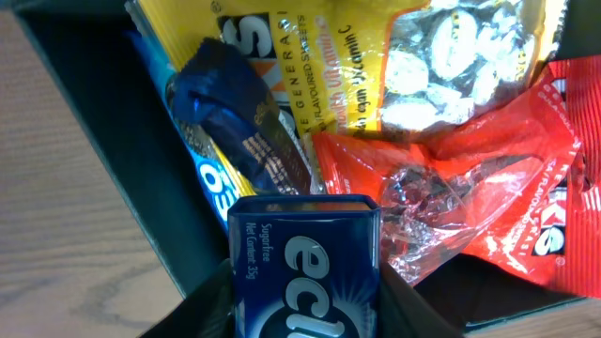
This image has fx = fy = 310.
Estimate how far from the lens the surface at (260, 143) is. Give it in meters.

0.096 m.

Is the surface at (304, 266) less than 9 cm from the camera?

Yes.

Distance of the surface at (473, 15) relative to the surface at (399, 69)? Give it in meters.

0.033 m.

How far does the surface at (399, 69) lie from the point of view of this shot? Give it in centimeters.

11.7 cm.

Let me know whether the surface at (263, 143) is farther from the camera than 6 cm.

Yes.

